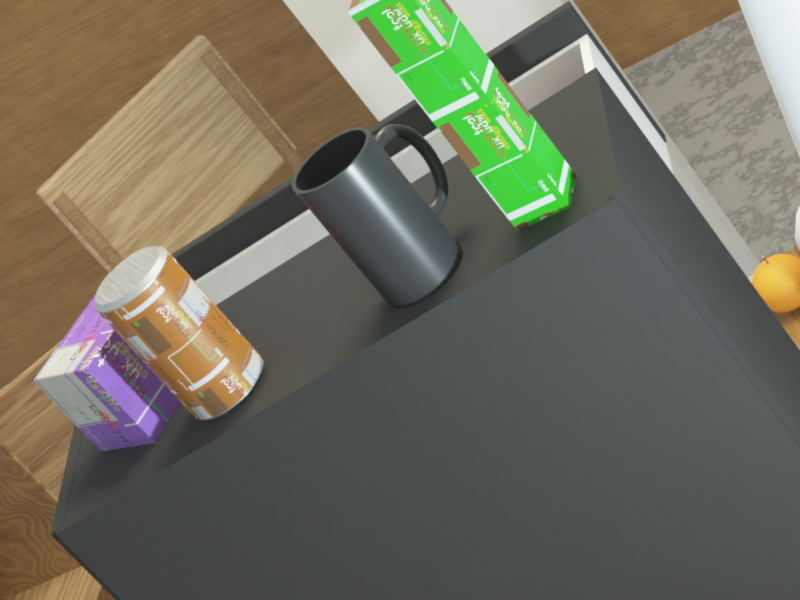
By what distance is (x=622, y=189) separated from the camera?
1.400 meters

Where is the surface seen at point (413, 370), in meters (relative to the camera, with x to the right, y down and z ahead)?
(0.010, 0.050, 1.462)

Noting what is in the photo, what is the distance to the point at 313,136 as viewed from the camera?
16.073 feet

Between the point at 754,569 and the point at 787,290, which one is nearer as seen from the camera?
the point at 754,569

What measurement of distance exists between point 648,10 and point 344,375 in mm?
3225

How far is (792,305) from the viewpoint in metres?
2.102

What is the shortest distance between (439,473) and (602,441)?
0.120 m

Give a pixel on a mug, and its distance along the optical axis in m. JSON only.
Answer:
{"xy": [382, 212], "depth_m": 1.419}

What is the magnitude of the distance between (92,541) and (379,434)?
23.4 cm

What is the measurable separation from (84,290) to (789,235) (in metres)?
2.166

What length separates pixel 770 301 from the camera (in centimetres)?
210.2

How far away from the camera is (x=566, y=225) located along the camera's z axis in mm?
1406

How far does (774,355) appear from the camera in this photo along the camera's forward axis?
5.171 ft

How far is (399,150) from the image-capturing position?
178.1cm

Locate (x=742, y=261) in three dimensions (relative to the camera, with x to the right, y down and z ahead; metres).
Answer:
(0.503, -0.056, 3.045)

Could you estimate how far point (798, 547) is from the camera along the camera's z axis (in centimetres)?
154.7

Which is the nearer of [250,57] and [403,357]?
[403,357]

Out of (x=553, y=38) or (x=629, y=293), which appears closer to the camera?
(x=629, y=293)
